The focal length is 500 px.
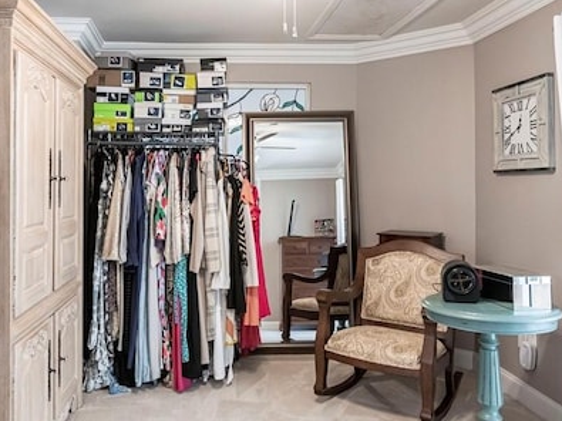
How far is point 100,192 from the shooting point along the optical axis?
3.18 meters

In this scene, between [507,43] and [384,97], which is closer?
[507,43]

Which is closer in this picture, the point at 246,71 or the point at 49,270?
the point at 49,270

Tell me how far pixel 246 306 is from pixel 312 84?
1.82m

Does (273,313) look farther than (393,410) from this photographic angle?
Yes

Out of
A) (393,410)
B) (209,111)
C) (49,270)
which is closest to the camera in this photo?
(49,270)

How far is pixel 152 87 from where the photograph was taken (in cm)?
363

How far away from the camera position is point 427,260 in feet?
10.8

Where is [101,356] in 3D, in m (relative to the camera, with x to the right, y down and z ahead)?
(-1.17, 0.95, 3.16)

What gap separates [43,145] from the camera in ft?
7.38

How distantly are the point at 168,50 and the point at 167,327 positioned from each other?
207cm

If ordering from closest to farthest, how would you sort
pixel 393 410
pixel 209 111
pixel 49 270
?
1. pixel 49 270
2. pixel 393 410
3. pixel 209 111

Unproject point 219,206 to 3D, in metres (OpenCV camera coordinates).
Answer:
(-0.41, -0.02, 3.26)

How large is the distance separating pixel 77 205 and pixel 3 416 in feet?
4.21

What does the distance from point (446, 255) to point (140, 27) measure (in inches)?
100.0

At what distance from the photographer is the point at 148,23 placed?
3.30 meters

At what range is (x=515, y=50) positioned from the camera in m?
3.19

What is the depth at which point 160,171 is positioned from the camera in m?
3.22

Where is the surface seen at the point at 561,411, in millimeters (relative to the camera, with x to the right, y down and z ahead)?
(1474, 1067, 2831)

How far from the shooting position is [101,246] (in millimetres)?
3141

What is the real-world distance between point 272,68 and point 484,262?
2.10 meters

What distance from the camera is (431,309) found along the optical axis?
2.49 meters

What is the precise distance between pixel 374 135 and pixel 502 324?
2.05 metres
